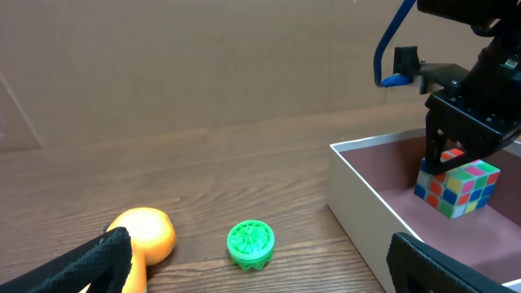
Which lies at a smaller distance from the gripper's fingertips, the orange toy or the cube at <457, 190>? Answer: the orange toy
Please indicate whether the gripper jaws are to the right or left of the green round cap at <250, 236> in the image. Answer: right
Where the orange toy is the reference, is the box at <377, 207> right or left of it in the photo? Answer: right
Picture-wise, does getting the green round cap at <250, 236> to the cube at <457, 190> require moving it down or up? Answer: up
